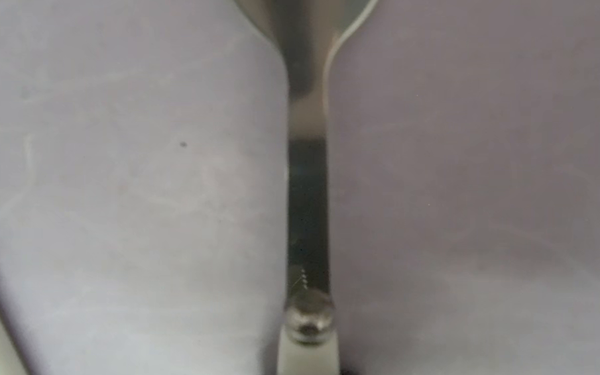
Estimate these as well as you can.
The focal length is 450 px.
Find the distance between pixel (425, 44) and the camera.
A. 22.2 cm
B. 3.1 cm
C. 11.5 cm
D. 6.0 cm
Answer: D. 6.0 cm
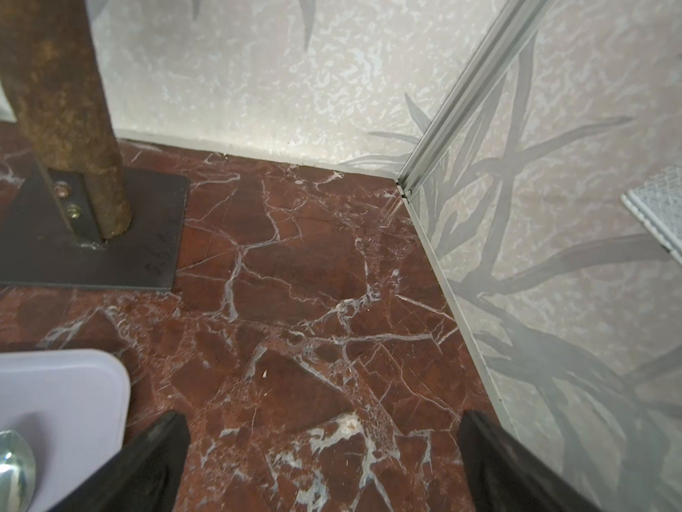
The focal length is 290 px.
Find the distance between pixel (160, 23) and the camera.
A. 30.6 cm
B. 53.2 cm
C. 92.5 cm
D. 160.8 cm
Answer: A. 30.6 cm
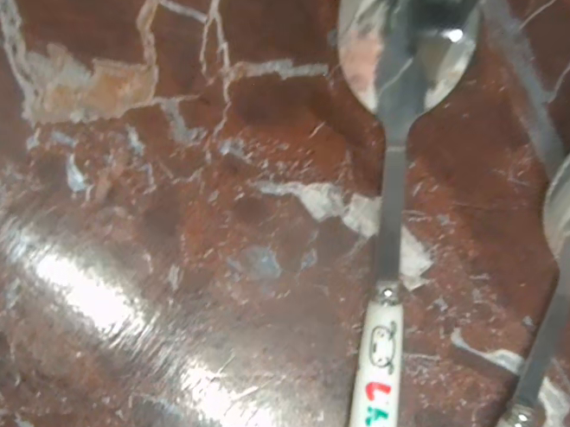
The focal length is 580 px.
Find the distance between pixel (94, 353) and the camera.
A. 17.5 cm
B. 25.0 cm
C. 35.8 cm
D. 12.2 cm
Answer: A. 17.5 cm
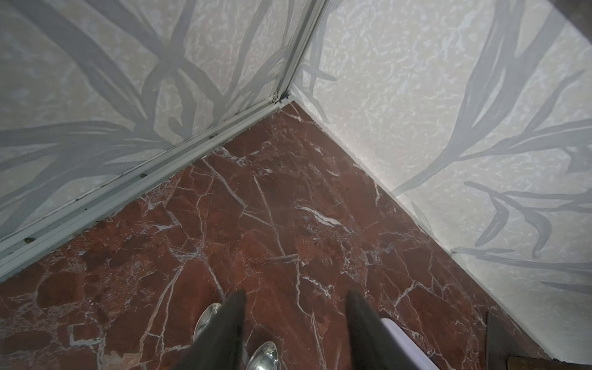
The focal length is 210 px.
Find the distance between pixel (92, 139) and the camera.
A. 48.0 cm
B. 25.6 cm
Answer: B. 25.6 cm
